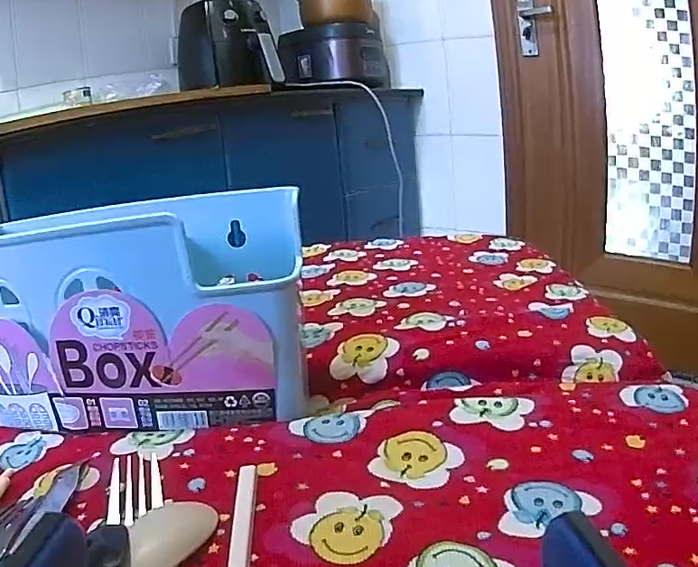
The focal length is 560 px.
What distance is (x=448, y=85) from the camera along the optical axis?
158.0 cm

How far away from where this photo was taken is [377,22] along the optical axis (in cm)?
159.2

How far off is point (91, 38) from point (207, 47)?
1.117 feet

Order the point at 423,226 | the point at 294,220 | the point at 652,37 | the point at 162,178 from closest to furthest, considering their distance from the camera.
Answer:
1. the point at 294,220
2. the point at 162,178
3. the point at 652,37
4. the point at 423,226

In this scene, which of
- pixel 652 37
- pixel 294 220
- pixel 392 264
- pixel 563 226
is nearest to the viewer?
pixel 294 220

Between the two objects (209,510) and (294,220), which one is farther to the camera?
(294,220)

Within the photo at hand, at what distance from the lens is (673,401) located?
0.24 meters

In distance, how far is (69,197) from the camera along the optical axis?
829 millimetres

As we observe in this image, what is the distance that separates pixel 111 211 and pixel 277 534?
0.21 meters

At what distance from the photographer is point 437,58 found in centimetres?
157.5

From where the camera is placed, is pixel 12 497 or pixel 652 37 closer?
pixel 12 497

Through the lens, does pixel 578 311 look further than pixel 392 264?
No

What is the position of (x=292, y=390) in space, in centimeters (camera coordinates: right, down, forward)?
(-2.8, 5.3, 27.0)

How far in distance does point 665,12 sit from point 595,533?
1519 millimetres

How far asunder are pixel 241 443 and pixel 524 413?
0.13 m

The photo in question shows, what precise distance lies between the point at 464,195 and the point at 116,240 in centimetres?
152.0

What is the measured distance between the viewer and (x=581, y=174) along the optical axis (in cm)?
141.4

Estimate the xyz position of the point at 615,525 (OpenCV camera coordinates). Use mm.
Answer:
(95, 80, 163)

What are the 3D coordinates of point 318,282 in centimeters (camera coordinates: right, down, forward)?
(-2.5, -0.1, 46.1)

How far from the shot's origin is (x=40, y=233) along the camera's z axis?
235mm

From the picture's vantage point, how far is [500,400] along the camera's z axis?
0.25 metres

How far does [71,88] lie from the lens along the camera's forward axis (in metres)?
1.27

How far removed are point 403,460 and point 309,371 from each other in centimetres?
11.3
